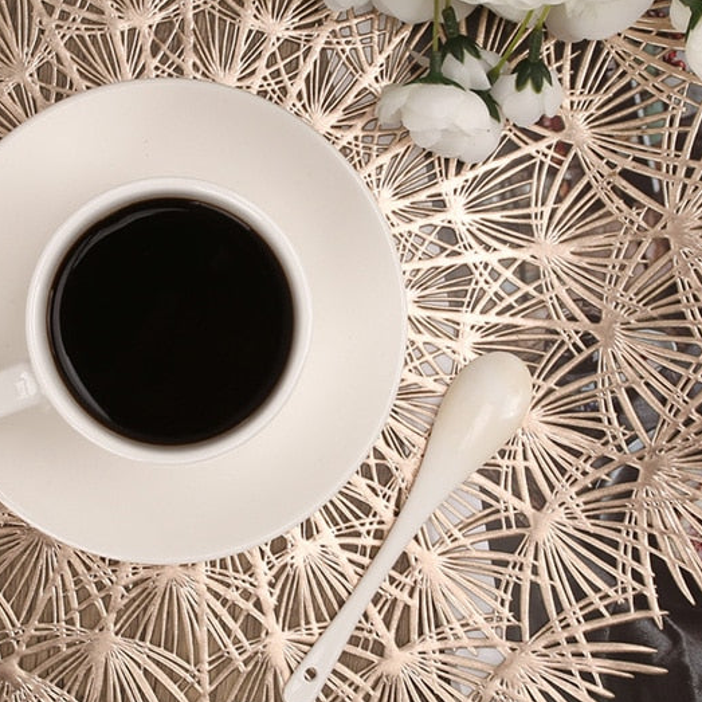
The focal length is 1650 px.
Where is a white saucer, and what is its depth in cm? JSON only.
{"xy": [112, 159], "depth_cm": 51.3}
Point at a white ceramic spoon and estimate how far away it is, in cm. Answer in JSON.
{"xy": [438, 477], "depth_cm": 52.8}
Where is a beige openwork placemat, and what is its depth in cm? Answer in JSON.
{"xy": [34, 616], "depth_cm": 54.1}
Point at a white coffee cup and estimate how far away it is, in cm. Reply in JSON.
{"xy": [47, 357], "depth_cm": 49.6}
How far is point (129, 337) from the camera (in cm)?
51.5
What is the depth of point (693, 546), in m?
0.552
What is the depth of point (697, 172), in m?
0.549
